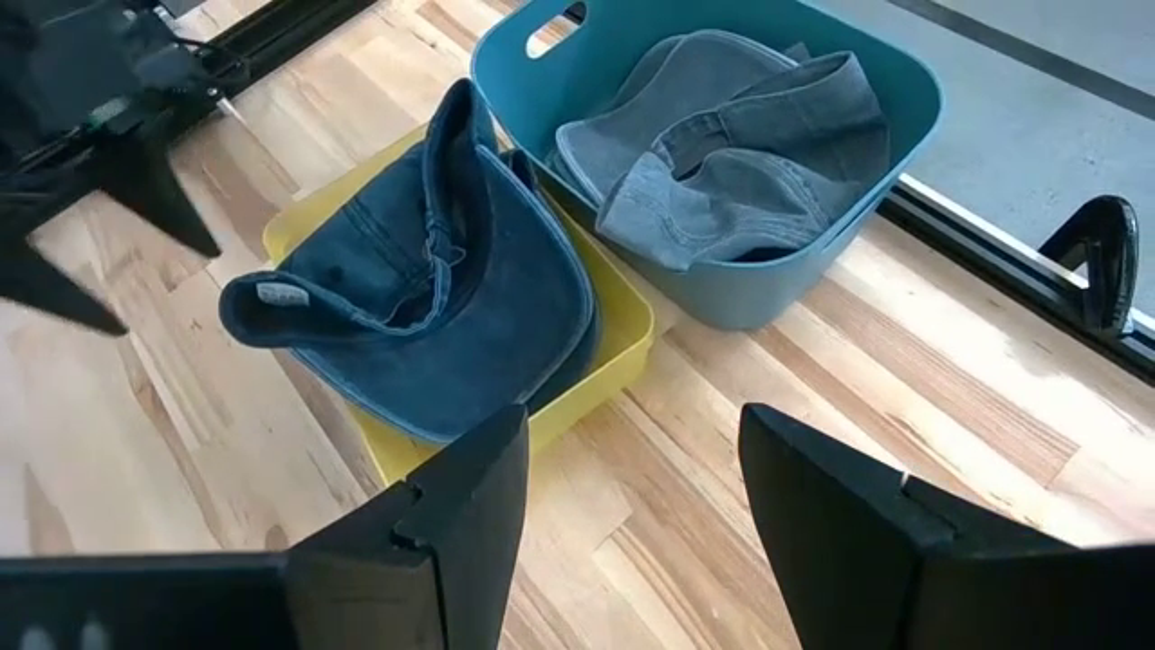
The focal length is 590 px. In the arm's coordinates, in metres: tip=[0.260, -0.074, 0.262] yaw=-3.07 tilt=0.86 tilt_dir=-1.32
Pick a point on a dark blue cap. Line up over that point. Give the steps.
Dark blue cap: at (434, 271)
Spot straight below the gripper: (699, 567)
Offset right in the image ≈ -0.148 m
Offset up in the image ≈ 0.170 m
Image right, in the arm's axes = (cos(yaw), sin(yaw)) = (cos(-3.07), sin(-3.07)) = (-0.997, -0.072)
Image up, in the arm's axes = (-sin(yaw), cos(yaw)) = (0.072, -0.997)
Move = offset right × image right + offset up × image up = -0.148 × (-0.997, -0.072) + 0.170 × (0.072, -0.997) = (0.160, -0.159) m
Goal = tip + move = (0.260, -0.074) + (0.160, -0.159) = (0.420, -0.233) m
Distance to move = √(0.160² + (-0.159)²) = 0.226 m
Already lined up (within 0.02 m)? 0.226 ≥ 0.02, so no
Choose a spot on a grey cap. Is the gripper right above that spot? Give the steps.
Grey cap: at (724, 163)
Spot straight below the gripper: (699, 567)
Offset right in the image ≈ 0.041 m
Offset up in the image ≈ 0.245 m
Image right, in the arm's axes = (cos(yaw), sin(yaw)) = (cos(-3.07), sin(-3.07)) = (-0.997, -0.072)
Image up, in the arm's axes = (-sin(yaw), cos(yaw)) = (0.072, -0.997)
Move = offset right × image right + offset up × image up = 0.041 × (-0.997, -0.072) + 0.245 × (0.072, -0.997) = (-0.023, -0.247) m
Goal = tip + move = (0.260, -0.074) + (-0.023, -0.247) = (0.237, -0.321) m
Distance to move = √((-0.023)² + (-0.247)²) = 0.248 m
Lined up (within 0.02 m)? 0.248 ≥ 0.02, so no
